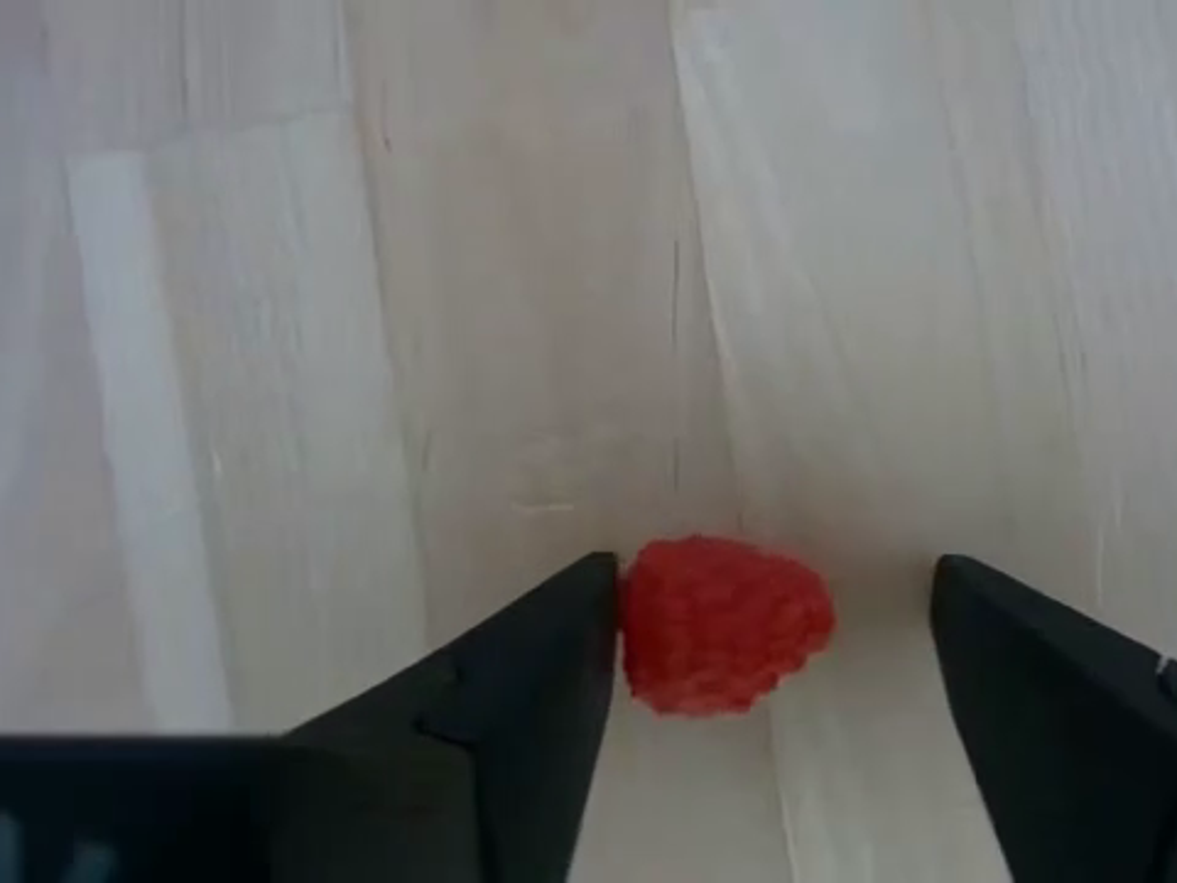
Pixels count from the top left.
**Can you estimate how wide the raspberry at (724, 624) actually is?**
1.1 in

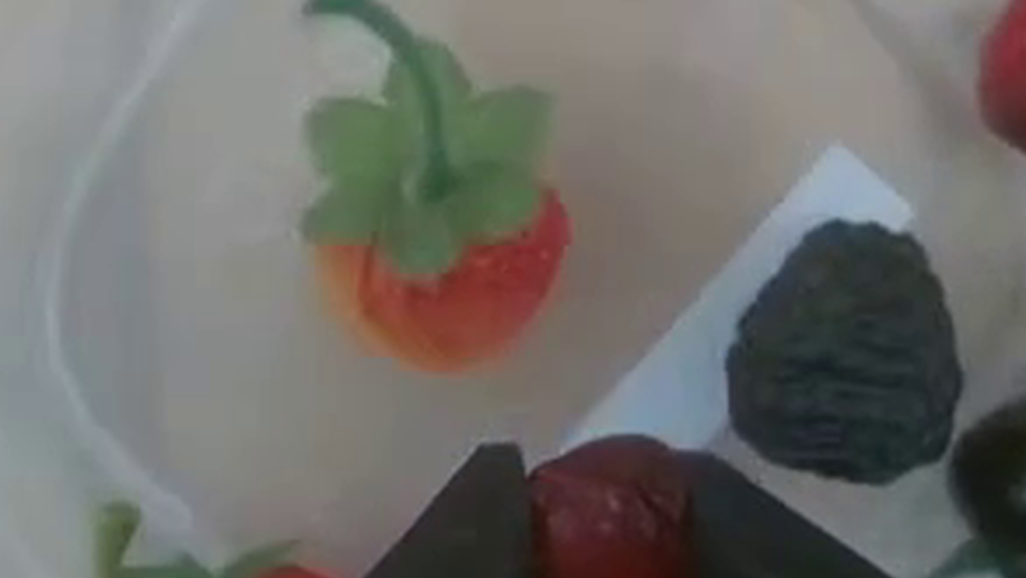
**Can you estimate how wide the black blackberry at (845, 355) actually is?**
0.9 in

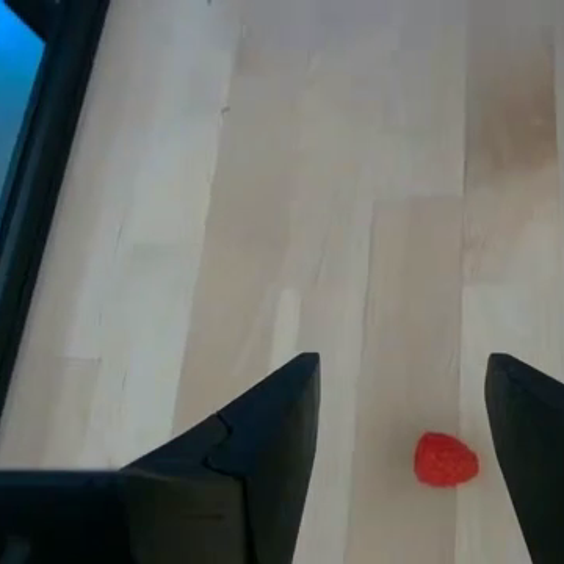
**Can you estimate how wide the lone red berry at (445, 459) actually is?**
1.1 in

